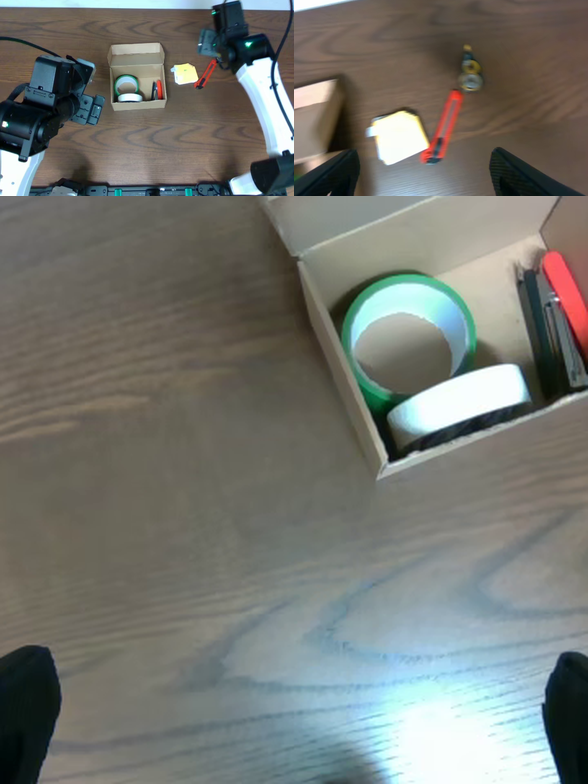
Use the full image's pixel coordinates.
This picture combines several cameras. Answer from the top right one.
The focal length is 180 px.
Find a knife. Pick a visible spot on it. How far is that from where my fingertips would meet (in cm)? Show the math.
Where the fingertips would meet: pixel (423, 161), depth ≈ 9.5 cm
Knife: pixel (443, 127), depth ≈ 34.0 cm
Forward = object depth - fingertip depth = 34.0 - 9.5 = 24.5 cm
Right of the fingertips ≈ 3.7 cm
Down from the fingertips ≈ 2.5 cm
Straight-line distance = √(forward² + right² + down²) = √(24.5² + 3.7² + 2.5²) = 24.9 cm
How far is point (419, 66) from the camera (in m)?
0.371
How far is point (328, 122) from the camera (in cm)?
29.5
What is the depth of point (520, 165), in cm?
7.2
